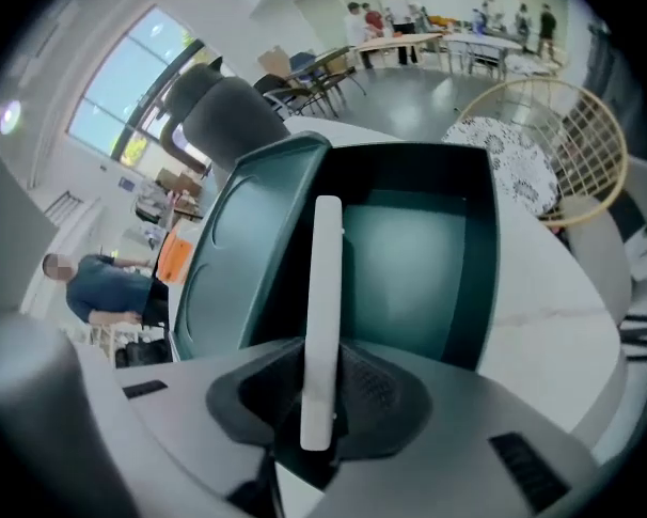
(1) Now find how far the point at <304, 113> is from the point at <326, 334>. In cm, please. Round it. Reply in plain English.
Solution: They're about 285 centimeters apart.
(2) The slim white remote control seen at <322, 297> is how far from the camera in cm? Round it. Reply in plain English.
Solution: 10 centimeters from the camera.
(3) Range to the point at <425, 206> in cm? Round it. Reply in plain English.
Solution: Close to 12 centimeters.
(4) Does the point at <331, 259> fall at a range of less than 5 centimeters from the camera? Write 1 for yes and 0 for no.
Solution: 0
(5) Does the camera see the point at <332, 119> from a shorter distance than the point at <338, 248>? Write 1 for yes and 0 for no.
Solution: 0
